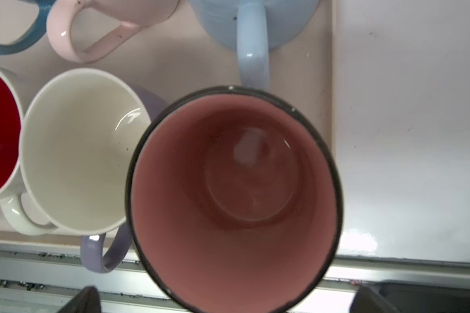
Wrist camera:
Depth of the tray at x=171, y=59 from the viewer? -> about 22.9 cm
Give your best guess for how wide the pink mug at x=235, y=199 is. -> about 8.6 cm
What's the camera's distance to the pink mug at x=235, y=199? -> about 21.5 cm
